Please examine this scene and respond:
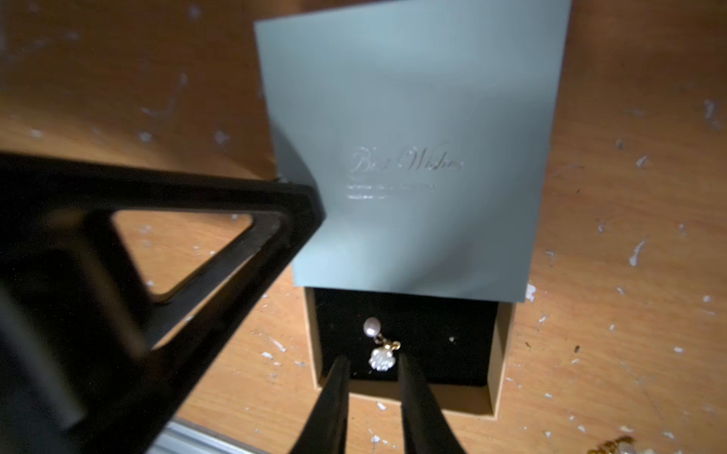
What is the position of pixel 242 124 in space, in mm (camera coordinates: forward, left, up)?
(130, 63, 48)

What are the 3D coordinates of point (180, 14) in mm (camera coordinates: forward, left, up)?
(120, 87, 93)

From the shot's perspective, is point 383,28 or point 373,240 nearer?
point 383,28

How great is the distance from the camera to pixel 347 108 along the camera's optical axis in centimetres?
8.4

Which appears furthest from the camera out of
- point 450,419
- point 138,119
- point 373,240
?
point 450,419

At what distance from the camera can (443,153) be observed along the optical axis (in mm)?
82

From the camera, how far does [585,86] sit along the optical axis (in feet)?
0.321

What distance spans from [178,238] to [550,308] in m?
0.216

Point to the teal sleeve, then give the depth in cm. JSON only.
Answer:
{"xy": [413, 156], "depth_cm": 8.4}

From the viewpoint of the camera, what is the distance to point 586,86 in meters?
0.098

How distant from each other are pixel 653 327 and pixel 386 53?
0.543 feet

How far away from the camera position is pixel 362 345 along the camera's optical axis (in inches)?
5.07

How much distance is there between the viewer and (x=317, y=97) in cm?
8.4

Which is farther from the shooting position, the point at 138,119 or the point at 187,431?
the point at 187,431

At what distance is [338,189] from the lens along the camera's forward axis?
9.2 centimetres

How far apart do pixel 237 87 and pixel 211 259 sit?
0.078 metres

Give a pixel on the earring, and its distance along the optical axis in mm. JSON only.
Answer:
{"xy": [378, 353], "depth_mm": 126}

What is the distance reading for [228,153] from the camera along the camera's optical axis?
5.36 inches

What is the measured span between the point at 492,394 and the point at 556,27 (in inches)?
5.19

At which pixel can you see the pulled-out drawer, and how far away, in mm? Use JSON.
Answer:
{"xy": [500, 353], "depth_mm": 109}
